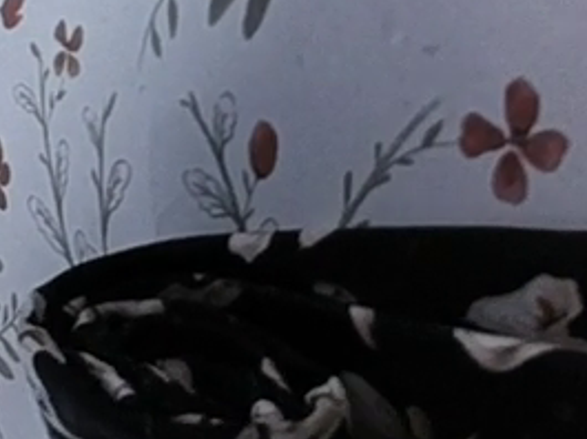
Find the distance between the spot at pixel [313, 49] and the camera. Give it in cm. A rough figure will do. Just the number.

10

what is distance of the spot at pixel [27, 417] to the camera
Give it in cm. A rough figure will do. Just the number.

18

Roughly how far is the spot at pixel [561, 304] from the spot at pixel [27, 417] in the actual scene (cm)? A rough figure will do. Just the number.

15

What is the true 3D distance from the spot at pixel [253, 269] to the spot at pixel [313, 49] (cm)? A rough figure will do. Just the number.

3

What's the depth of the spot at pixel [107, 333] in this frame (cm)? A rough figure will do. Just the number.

10

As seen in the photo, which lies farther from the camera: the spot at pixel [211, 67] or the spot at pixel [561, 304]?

spot at pixel [211, 67]

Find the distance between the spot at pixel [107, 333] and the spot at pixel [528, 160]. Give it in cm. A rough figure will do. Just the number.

6

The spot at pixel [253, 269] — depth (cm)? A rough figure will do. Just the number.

10

